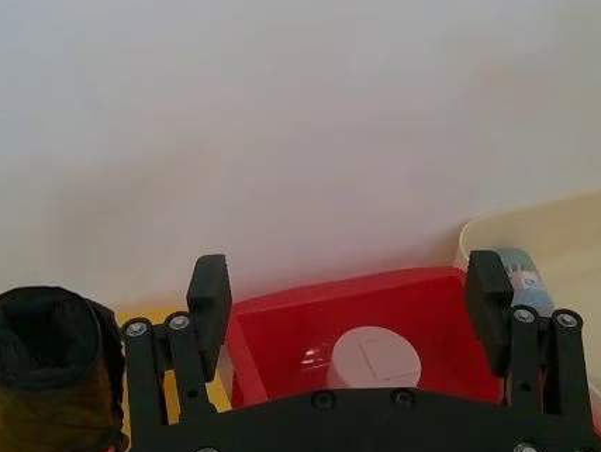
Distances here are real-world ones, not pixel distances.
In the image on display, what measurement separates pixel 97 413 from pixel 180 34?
0.18 m

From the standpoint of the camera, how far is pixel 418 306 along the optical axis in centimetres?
39.2

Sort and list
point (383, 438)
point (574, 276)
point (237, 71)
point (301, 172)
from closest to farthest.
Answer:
point (383, 438) → point (237, 71) → point (301, 172) → point (574, 276)

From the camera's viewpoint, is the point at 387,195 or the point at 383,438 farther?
the point at 387,195

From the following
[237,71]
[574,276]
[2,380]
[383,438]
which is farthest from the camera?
[574,276]

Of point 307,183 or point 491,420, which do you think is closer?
point 491,420

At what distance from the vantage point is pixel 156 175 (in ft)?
1.01

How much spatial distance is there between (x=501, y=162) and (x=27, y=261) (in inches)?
12.91

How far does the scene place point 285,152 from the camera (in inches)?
13.23

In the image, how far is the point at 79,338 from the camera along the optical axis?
198 mm

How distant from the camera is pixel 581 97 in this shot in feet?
1.36

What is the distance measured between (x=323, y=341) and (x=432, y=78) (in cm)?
18.9

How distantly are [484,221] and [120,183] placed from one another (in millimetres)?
285

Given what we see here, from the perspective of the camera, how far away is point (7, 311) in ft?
0.66

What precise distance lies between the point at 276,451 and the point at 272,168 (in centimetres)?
24.1

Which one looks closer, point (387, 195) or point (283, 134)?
point (283, 134)

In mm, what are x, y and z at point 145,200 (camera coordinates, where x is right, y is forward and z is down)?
(-85, 313, -14)

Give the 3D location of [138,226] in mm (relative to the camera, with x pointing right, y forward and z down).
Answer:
(-91, 319, 0)

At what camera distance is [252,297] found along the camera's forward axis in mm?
357

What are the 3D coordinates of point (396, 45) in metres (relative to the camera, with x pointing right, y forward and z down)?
(0.058, 0.328, -0.108)

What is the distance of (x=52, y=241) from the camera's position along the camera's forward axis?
0.988ft

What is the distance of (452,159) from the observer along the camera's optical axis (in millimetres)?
394

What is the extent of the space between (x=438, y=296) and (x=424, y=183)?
8.1 centimetres
